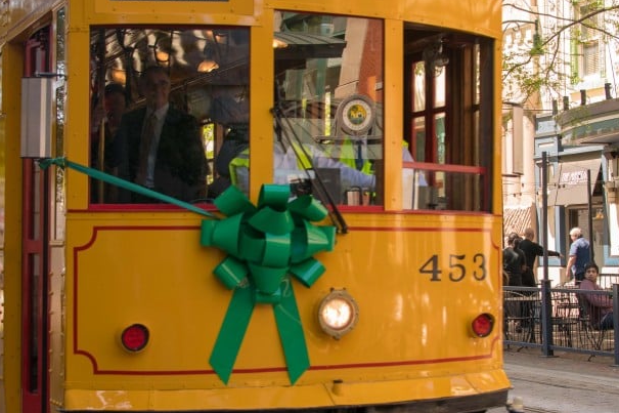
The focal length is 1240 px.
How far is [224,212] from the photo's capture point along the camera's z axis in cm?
604

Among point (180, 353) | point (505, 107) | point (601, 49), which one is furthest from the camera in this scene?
point (601, 49)

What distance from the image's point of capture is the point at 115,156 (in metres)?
6.15

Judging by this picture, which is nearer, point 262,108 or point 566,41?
point 262,108

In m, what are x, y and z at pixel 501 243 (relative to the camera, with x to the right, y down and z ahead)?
(1.09, 0.21, 6.94)

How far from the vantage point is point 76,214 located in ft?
20.0

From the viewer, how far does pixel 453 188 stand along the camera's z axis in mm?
6728

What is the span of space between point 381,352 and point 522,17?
2517 cm

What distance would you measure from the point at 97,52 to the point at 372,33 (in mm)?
1393

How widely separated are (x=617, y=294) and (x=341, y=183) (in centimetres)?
934

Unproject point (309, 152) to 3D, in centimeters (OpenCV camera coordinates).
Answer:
(0, -27, 623)

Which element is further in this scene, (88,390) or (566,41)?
(566,41)

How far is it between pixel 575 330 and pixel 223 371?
10.8m

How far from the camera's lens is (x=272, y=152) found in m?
6.15

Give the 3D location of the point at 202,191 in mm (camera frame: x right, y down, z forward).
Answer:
(-522, -76, 6100)

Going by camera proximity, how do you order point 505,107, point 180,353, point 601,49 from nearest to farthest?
point 180,353 < point 505,107 < point 601,49

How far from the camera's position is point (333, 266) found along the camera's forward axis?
621 centimetres

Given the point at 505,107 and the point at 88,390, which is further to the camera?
the point at 505,107

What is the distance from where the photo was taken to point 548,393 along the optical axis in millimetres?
12282

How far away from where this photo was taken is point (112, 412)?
5.90 m

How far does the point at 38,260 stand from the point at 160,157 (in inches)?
54.9

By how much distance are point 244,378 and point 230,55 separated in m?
1.58

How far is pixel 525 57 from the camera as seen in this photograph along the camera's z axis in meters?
19.9
